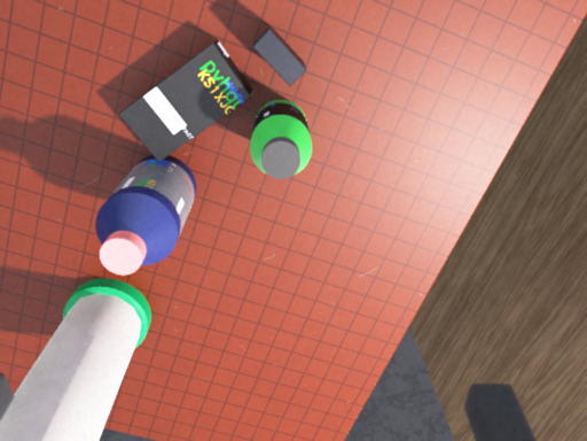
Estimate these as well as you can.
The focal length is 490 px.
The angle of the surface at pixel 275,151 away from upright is 89 degrees.
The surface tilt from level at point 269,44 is 0 degrees.
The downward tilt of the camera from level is 65 degrees.
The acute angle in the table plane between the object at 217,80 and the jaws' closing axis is 36 degrees.
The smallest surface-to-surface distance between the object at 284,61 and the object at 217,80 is 27 mm.
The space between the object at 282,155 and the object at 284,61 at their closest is 21 mm.
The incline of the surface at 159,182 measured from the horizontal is 90 degrees.
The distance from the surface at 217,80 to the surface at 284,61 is 64 mm.
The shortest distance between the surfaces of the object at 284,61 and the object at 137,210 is 130 mm.
